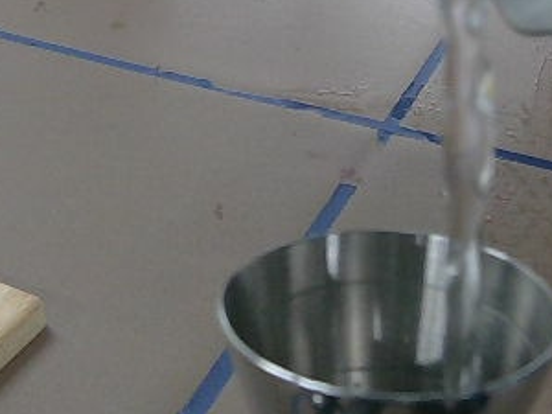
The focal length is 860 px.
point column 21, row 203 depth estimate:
0.485 m
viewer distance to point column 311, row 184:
0.501 m
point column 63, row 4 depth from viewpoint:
0.708 m
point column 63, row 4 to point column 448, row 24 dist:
0.622 m
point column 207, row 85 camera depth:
0.598 m
